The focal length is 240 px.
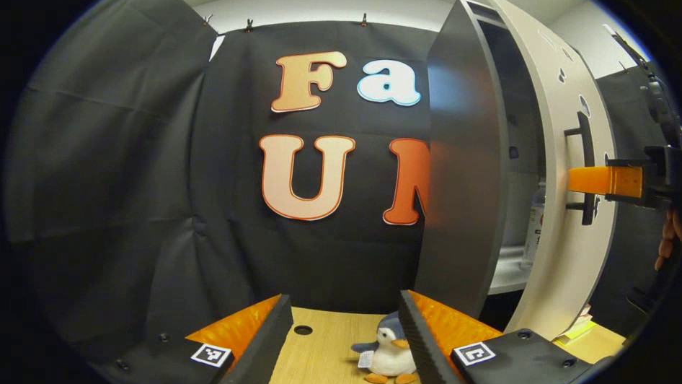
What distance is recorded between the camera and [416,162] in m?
0.54

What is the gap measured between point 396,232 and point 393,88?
0.44 m

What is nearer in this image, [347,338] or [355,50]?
[347,338]

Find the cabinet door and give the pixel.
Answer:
[565, 167]

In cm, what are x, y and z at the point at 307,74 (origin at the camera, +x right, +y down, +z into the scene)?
(-9.9, -38.9, 59.1)

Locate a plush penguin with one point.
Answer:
(389, 356)

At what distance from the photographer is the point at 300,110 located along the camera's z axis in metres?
0.60

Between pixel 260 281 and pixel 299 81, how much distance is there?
0.67m

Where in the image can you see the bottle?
[537,218]

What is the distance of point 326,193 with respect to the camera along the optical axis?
580mm

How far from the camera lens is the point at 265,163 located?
0.60 m

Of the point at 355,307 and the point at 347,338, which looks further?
the point at 355,307

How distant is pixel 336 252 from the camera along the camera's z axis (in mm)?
572

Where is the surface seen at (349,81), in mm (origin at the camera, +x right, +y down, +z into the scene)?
(22, -349, 578)

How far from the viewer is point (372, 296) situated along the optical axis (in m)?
0.57

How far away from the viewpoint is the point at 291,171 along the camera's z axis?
59.0cm

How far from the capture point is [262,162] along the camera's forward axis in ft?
1.98

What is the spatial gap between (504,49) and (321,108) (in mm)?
538

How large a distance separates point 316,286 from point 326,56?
2.478 ft
